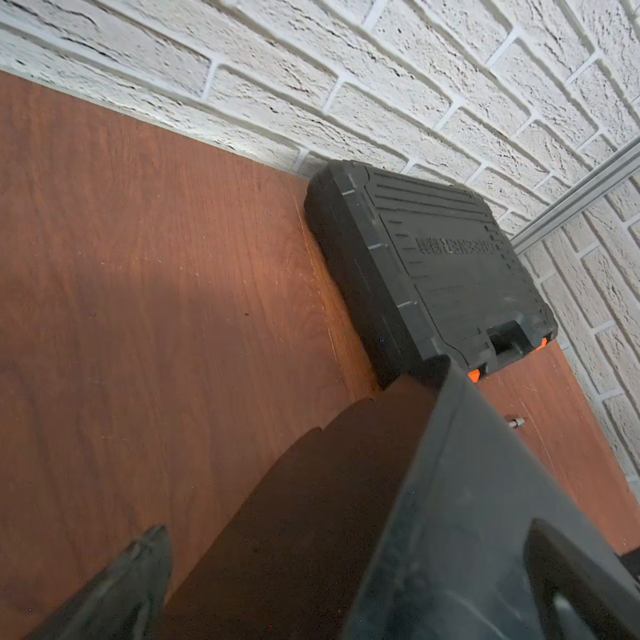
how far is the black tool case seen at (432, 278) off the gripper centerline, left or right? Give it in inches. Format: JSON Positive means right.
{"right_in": 3.5}
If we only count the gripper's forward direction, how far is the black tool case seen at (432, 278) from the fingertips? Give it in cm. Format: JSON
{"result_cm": 31.7}
